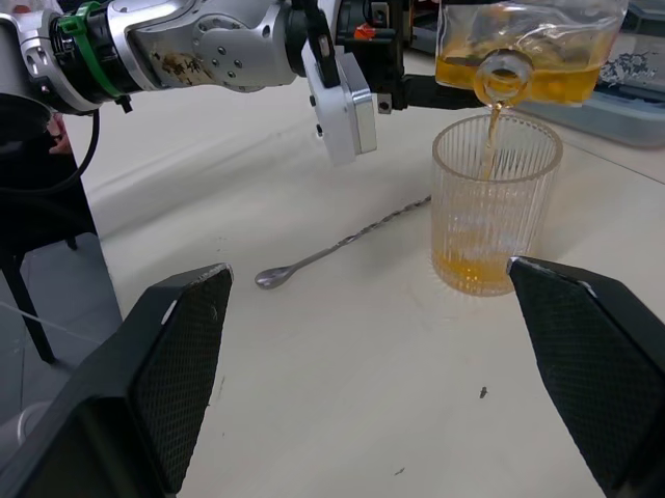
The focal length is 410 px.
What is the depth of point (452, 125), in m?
0.240
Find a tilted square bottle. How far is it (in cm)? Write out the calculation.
Position in the image: (530, 47)
Endpoints: (436, 52), (609, 52)
Size in pixels = 609 - 436 = 173 px
Real size ≈ 8.4 cm
Depth = focal length · real size / size in pixels = 410 · 8.4 / 173 = 19.9 cm
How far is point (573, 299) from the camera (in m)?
0.077
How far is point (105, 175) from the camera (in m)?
0.429
